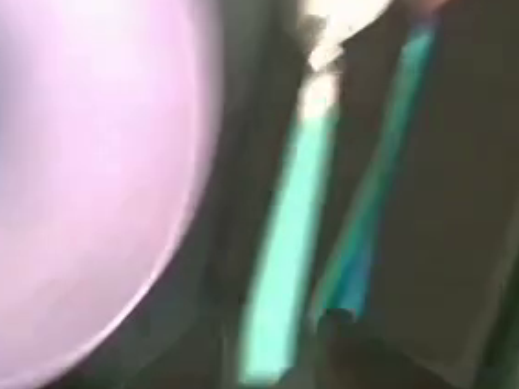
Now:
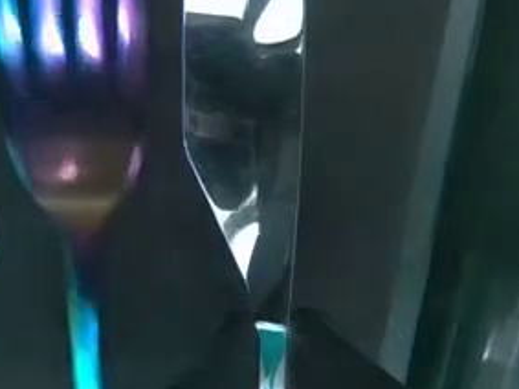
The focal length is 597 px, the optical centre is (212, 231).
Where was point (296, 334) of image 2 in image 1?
on the gripper
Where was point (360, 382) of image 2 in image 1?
on the gripper
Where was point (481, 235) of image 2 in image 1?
out of view
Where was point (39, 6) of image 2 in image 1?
out of view
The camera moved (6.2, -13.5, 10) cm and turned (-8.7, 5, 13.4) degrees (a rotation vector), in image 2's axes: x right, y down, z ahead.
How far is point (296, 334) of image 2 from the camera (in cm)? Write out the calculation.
Match in image 1: it moves with the camera, so can't triangulate
Depth ≈ 9.4 cm
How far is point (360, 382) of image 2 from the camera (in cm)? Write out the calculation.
Match in image 1: it moves with the camera, so can't triangulate
Depth ≈ 7.6 cm
